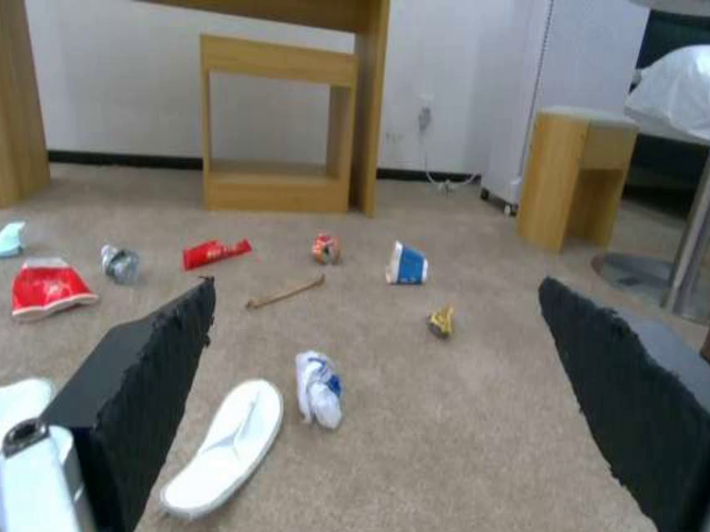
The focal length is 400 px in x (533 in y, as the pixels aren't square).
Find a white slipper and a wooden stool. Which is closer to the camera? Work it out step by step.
White slipper: pixel (246, 424), depth ≈ 62.4 cm
Wooden stool: pixel (581, 149), depth ≈ 145.7 cm
Compare the depths: 62.4 < 145.7
Closer to the camera: white slipper
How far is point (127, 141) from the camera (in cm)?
193.3
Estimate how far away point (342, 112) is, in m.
1.647
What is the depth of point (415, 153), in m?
2.337
